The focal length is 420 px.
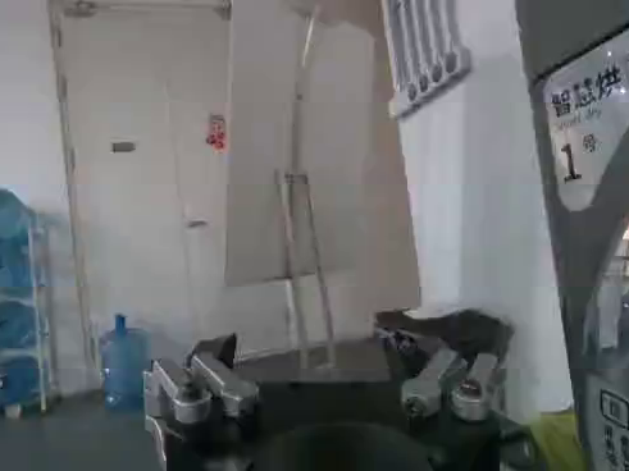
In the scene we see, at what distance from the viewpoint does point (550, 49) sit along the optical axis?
0.393 metres

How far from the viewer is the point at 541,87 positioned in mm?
405

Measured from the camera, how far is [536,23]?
40.8 centimetres

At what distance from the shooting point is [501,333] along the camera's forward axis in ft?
5.121

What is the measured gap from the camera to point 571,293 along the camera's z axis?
40.4cm

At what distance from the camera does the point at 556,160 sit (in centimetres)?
39.8

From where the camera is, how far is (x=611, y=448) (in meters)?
0.371

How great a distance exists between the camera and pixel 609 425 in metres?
0.373

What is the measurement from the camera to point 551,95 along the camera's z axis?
39.4cm
